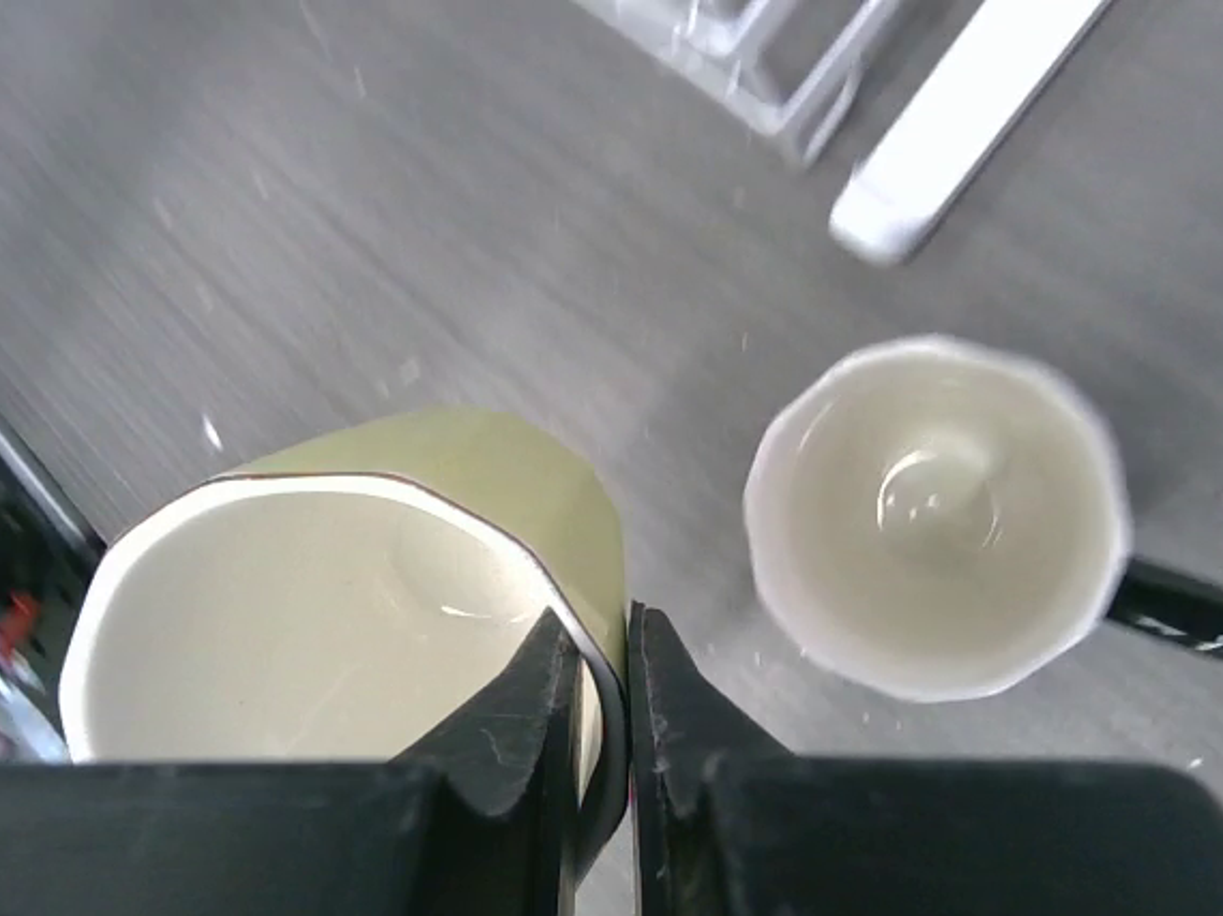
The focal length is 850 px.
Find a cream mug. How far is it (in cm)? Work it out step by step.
Location: (994, 578)
Edge pixels: (979, 346), (1024, 676)
Apparent size = √((1024 - 979)² + (676 - 346)²) = 333 px
Actual size ≈ 7.5 cm
Distance = focal length · actual size / apparent size = 850 · 7.5 / 333 = 19.1 cm
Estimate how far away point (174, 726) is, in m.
0.141
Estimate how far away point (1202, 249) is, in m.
0.263
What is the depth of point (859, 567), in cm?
21.4
